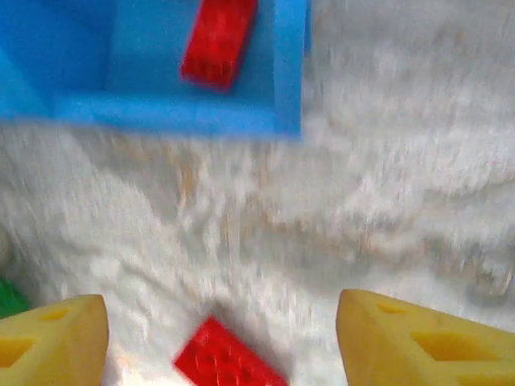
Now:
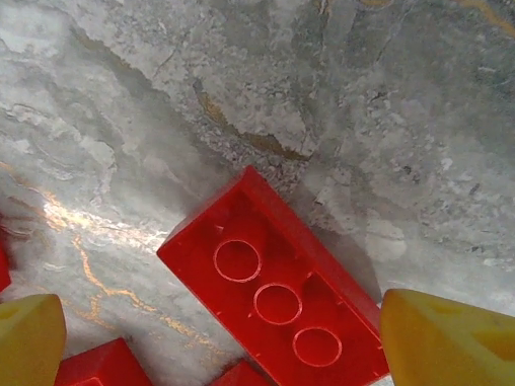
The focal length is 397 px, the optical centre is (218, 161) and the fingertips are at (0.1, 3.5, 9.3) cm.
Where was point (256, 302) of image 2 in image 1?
[218, 382]
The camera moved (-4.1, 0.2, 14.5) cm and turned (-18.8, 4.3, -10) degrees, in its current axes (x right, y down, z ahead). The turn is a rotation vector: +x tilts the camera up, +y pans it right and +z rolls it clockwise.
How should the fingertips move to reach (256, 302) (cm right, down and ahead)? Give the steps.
Same point in image 1: (218, 382)
Lens distortion: small
Without the rotation = (218, 382) rotated by (18.8, -4.3, 10) degrees = (166, 229)
Shift in x = 166 - 256 = -90 px
Pixels from centre = 166 - 218 = -52 px
Depth = (focal length * move right - pixels from centre * move ahead) / shift = (397 * (-4.1) - (-52) * 14.5) / (-90) = (-1627.7 - (-754)) / (-90) = -873.7 / (-90) = 9.7 cm
Right of the camera = (x - centre x) * depth / focal length = (256 - 218) * 9.7 / 397 = 0.9 cm
Down from the camera = (y - centre y) * depth / focal length = (302 - 161) * 9.7 / 397 = 3.4 cm
From the fingertips = (right, down, depth) - fingertips = (0.9, 3.4, 9.7) - (0.1, 3.5, 9.3) = (0.8, -0.1, 0.4) cm
Would the fingertips close on that exact spot? yes
